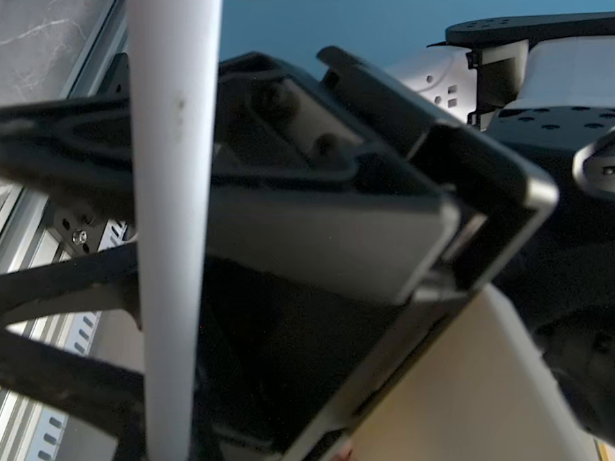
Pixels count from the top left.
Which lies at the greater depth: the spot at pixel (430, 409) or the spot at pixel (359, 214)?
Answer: the spot at pixel (430, 409)
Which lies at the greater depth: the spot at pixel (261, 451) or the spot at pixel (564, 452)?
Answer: the spot at pixel (261, 451)
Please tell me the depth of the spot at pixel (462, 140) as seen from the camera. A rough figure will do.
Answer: approx. 111 millimeters
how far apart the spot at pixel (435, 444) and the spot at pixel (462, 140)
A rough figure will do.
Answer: approx. 62 millimeters
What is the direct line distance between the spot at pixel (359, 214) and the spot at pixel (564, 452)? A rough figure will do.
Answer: approx. 51 millimeters
